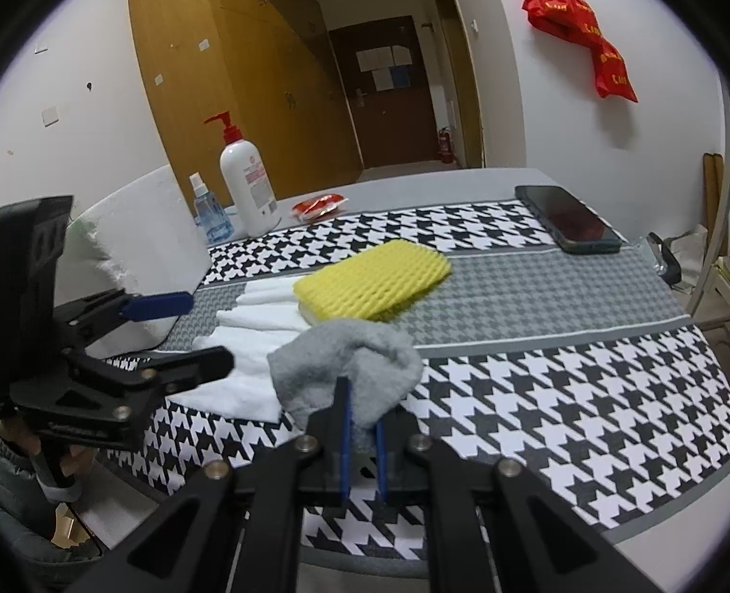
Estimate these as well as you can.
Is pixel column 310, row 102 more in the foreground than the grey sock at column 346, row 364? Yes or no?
No
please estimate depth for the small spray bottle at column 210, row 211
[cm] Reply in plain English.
Along the camera's viewing axis, the small spray bottle at column 210, row 211 is 42.8cm out.
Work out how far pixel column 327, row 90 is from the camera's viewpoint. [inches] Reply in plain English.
Pixel column 327, row 90 sits 96.3in from the camera.
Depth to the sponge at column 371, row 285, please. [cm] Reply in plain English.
The sponge at column 371, row 285 lies at roughly 21.6cm from the camera.
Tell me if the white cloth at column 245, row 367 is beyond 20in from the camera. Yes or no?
No
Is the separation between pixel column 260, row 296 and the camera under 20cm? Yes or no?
No
